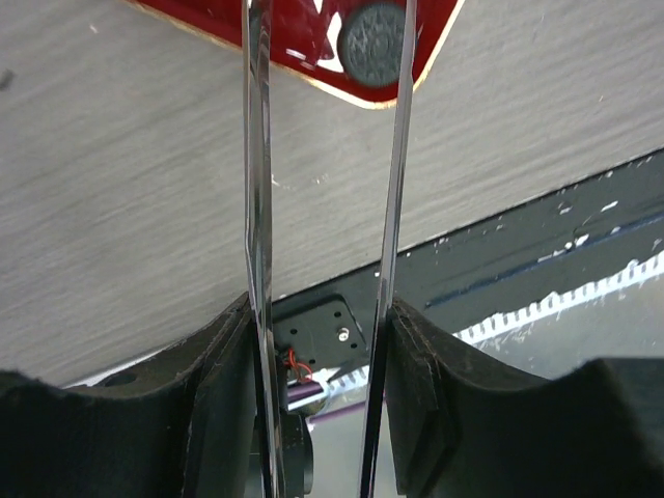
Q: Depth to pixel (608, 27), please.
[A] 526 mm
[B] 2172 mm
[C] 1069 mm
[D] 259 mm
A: [D]
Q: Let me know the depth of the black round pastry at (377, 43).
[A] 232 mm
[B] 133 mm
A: [A]
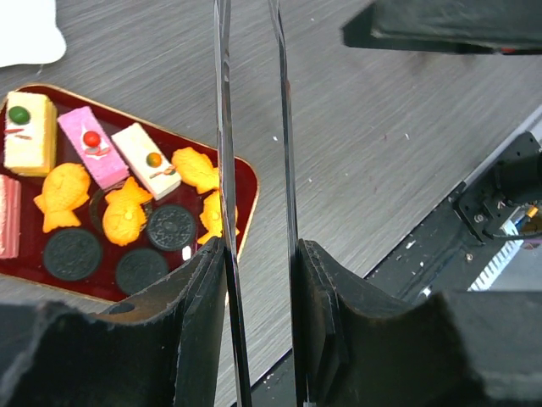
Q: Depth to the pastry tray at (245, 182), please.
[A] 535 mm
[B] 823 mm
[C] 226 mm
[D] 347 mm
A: [D]
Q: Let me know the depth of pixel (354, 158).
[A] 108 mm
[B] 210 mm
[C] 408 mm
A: [C]
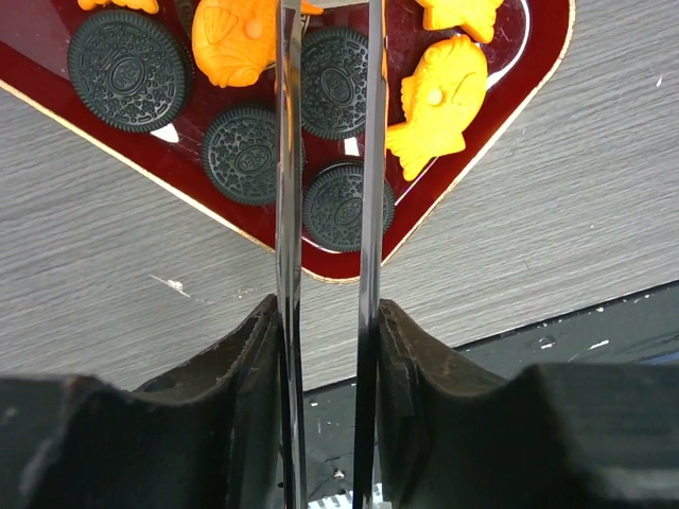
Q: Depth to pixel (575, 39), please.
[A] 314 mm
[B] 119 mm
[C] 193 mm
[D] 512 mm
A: [C]
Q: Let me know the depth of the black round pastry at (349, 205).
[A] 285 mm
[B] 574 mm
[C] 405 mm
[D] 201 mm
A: [D]
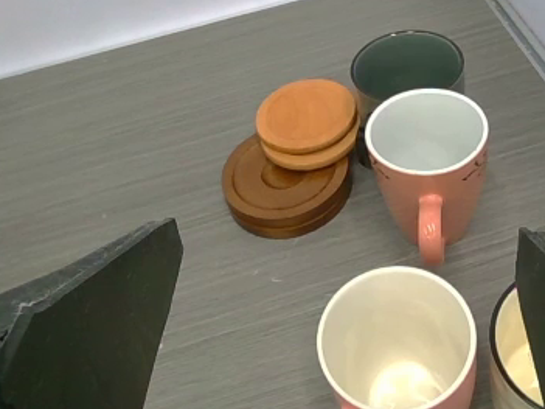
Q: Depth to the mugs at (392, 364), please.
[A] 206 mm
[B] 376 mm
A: [B]
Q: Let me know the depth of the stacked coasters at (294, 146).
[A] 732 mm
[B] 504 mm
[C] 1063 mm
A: [B]
